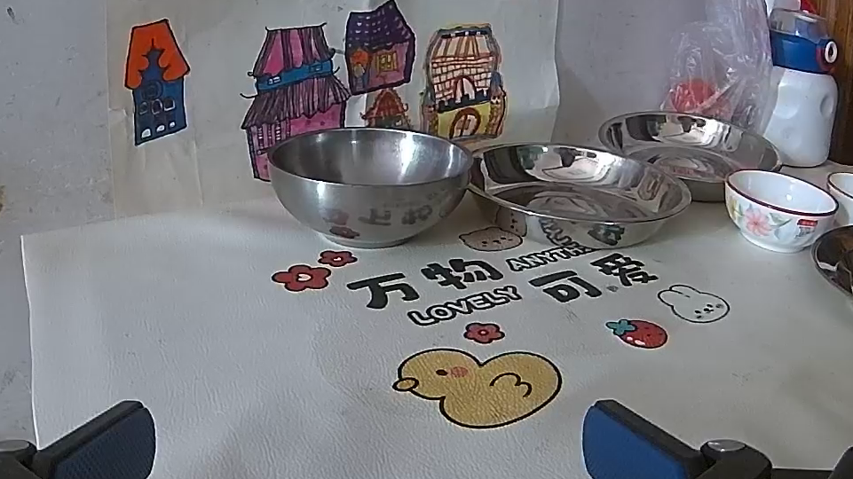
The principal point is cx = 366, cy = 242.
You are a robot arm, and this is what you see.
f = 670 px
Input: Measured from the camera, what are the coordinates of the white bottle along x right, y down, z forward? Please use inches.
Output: (17.0, -5.1, 21.5)
